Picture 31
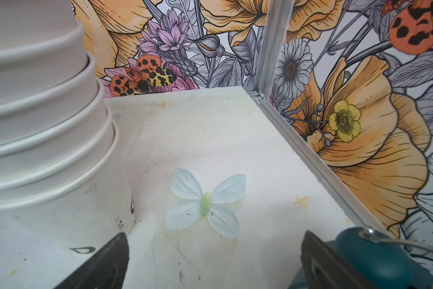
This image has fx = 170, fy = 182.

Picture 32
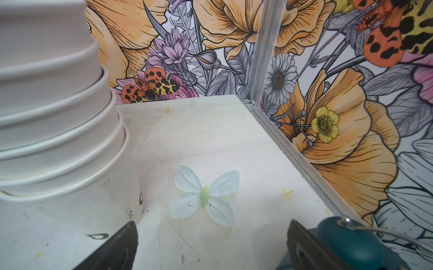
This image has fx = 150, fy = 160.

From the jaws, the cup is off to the left as seen in the photo.
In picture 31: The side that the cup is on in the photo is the left.
